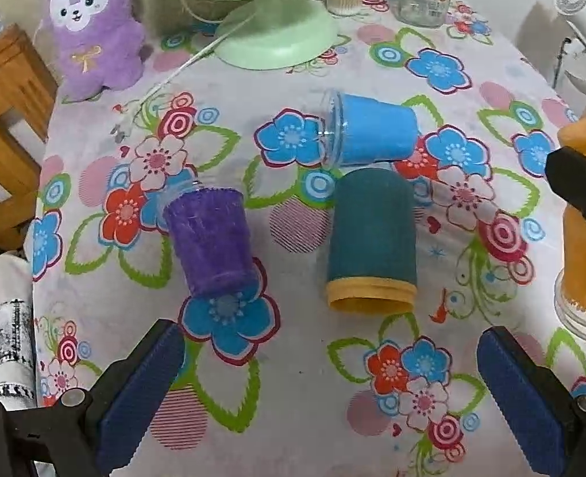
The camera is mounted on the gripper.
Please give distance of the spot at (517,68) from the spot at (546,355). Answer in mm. About 398 millimeters.
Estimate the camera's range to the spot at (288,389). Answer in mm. About 260 millimeters.
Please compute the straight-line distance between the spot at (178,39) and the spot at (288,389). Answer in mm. About 495 millimeters, straight-line.
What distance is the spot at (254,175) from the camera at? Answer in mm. Approximately 342 millimeters.
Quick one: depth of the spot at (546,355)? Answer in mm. Maybe 244 millimeters.
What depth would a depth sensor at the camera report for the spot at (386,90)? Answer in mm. Somewhere near 380 millimeters.
